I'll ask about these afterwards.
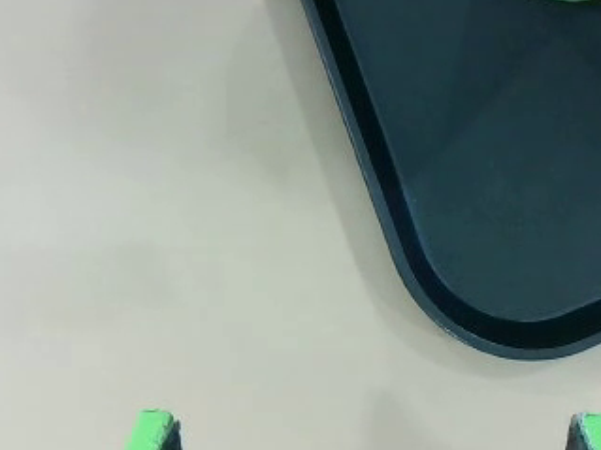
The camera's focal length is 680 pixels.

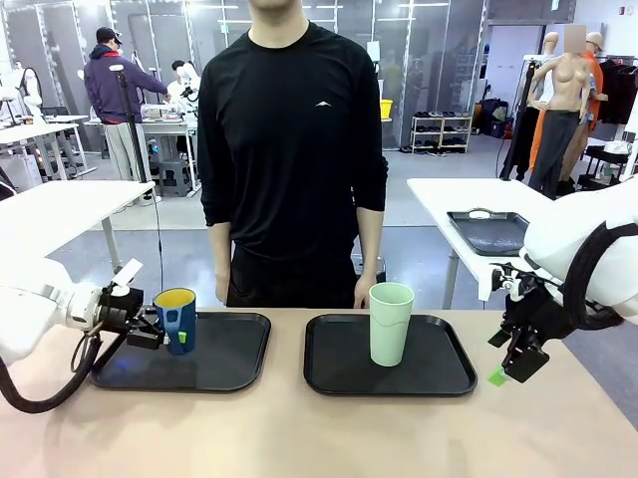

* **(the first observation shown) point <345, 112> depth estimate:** 25.9cm
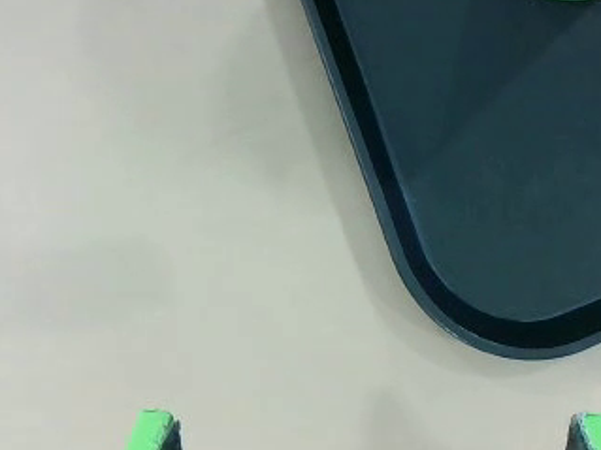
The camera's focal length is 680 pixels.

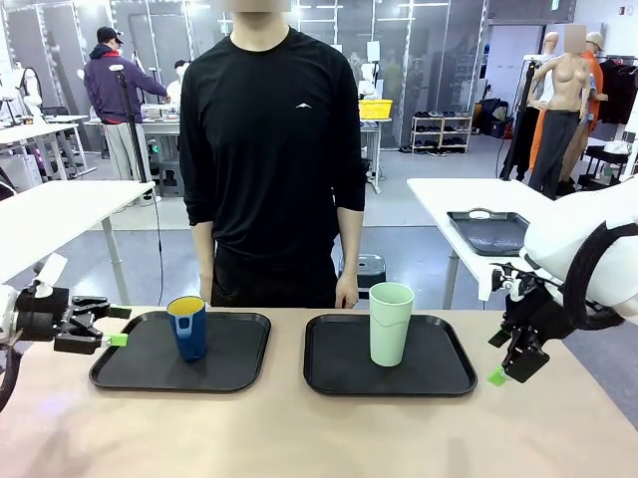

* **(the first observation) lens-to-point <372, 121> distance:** 26.7cm
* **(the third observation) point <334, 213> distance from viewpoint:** 27.1cm
